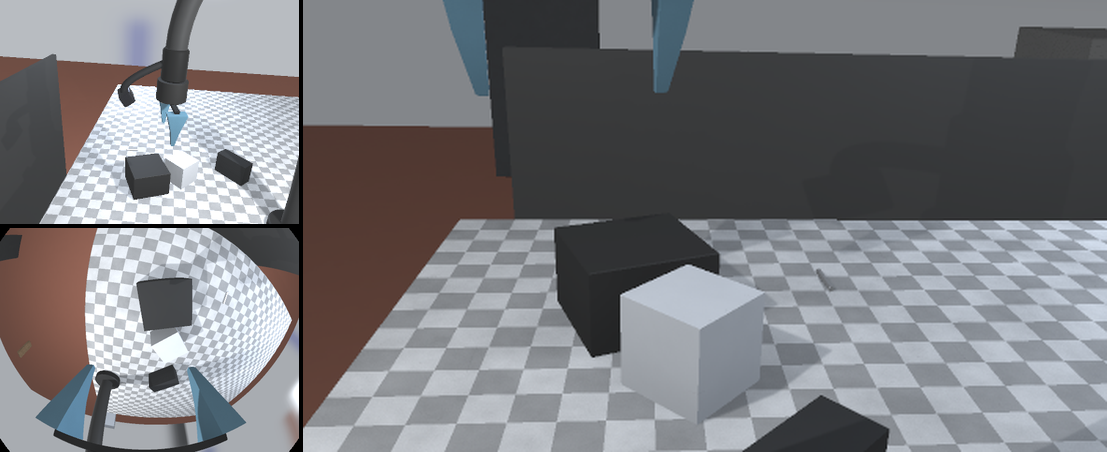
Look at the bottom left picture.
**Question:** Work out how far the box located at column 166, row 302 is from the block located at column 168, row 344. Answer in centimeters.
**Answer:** 8.2 centimeters

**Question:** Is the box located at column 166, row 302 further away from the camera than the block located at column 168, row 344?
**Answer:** no

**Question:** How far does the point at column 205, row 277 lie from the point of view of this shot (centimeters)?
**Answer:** 19.5 centimeters

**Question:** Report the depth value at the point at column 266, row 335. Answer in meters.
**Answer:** 0.285 meters

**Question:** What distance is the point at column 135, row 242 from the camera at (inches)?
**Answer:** 6.2 inches

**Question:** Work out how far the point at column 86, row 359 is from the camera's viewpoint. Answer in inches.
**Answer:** 58.2 inches

